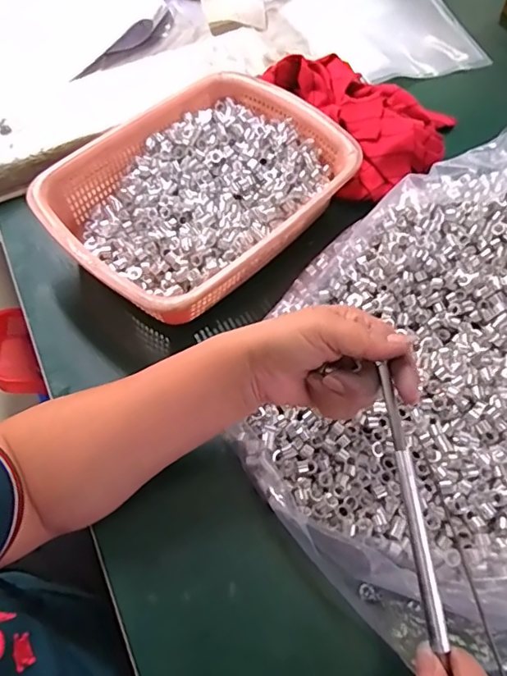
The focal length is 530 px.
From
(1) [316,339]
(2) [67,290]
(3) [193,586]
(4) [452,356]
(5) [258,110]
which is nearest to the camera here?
(1) [316,339]

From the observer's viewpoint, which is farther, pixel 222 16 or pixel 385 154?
pixel 222 16

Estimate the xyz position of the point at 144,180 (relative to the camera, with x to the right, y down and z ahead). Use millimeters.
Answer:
(-113, -163, 544)

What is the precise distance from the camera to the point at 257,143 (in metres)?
0.565

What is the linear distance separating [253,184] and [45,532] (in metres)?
0.376

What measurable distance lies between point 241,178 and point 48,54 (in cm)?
43.4

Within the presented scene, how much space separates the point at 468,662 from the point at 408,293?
0.982 ft

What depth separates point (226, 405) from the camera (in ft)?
1.288

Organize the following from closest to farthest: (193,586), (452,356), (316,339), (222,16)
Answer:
(316,339) < (193,586) < (452,356) < (222,16)

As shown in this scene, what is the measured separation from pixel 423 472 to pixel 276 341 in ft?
0.568

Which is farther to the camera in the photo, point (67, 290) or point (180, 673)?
point (67, 290)

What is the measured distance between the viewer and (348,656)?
0.374 metres

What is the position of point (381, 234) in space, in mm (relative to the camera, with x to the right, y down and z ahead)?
(126, -102, 516)

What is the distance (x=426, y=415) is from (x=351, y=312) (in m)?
0.135

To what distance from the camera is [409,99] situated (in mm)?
620

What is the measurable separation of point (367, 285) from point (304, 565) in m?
0.255

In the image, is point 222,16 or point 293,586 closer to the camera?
point 293,586

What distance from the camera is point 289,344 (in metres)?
0.362

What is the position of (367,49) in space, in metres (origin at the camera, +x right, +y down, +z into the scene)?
(0.161, -0.405, 0.737)

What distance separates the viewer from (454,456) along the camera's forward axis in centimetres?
42.4

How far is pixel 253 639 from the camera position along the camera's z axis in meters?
0.379

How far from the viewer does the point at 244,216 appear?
53.2 centimetres

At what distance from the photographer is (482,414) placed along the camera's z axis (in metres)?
0.438
